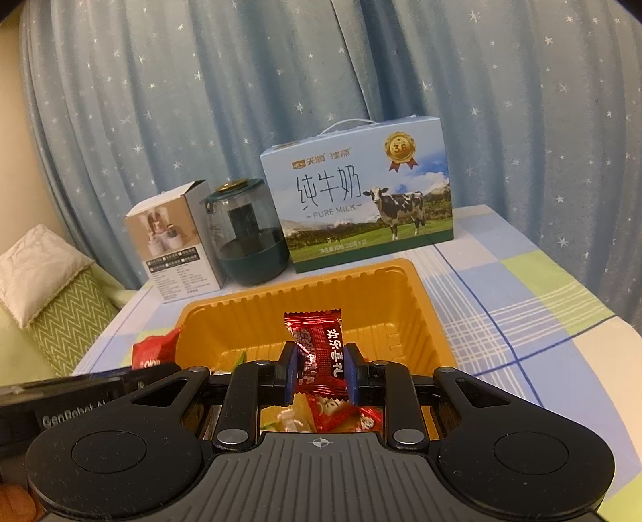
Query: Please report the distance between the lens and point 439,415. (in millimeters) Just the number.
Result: 78
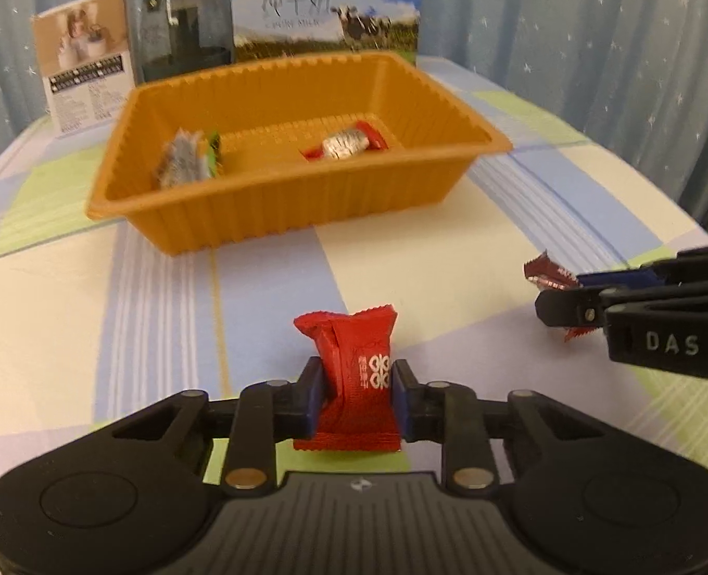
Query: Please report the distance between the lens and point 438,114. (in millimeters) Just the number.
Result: 298
